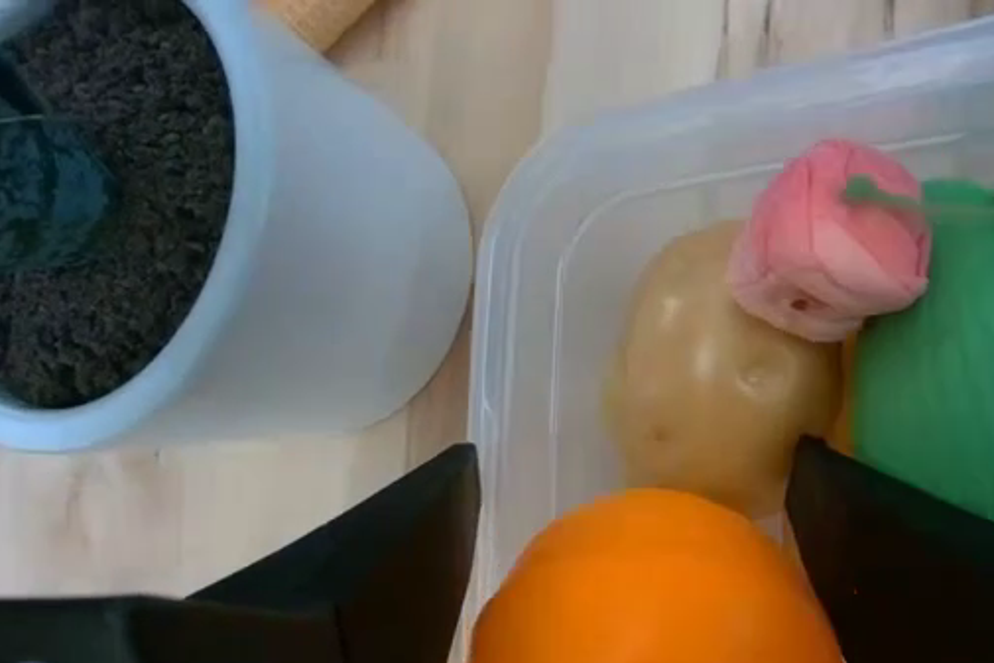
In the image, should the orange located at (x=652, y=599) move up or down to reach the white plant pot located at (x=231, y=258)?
Up

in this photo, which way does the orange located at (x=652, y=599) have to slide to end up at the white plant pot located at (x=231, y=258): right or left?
Left

